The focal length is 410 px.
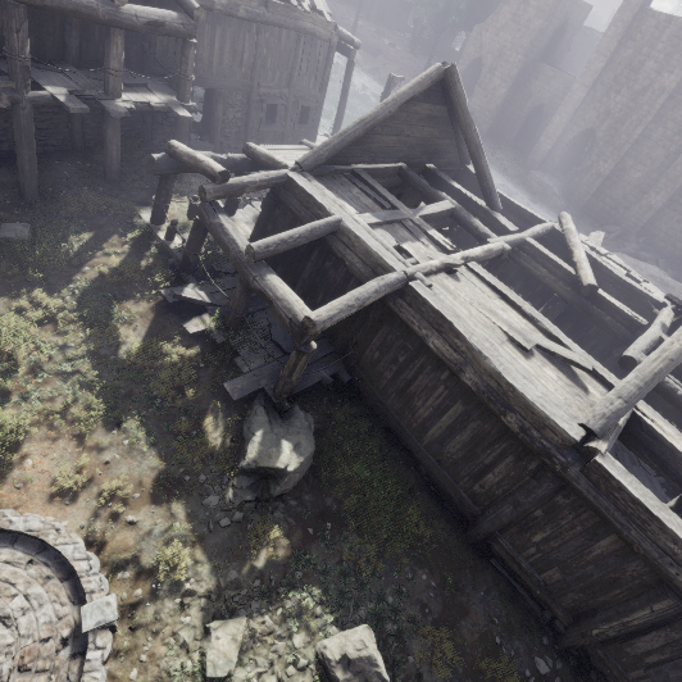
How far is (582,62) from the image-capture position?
40252mm

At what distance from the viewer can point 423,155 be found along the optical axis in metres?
14.1

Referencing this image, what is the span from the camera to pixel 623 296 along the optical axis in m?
13.6

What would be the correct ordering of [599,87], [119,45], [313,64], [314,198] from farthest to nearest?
[599,87], [313,64], [119,45], [314,198]

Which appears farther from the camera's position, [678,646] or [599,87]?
[599,87]

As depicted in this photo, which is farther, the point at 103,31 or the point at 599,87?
the point at 599,87

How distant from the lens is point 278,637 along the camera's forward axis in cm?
699

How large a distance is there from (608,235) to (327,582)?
3194 centimetres

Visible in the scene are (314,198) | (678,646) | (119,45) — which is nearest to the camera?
(678,646)

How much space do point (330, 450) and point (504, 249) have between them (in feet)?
25.3

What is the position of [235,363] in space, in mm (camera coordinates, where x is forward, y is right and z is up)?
(9893, -2526, -519)

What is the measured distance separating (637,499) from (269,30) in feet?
64.7

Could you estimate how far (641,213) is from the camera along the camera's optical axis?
93.9 feet

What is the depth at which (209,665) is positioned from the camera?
6.34 metres

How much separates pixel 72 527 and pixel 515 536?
8.23 m

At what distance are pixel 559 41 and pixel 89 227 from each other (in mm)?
39683

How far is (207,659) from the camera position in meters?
6.38

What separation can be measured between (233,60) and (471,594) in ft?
63.0

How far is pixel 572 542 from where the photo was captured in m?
7.70

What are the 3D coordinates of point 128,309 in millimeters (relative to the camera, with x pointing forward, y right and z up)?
(10179, -5227, 793)

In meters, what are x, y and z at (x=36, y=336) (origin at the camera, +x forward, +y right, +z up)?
(9.00, -6.59, 0.11)

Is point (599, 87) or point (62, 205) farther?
point (599, 87)

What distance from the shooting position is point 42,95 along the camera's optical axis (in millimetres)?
10175
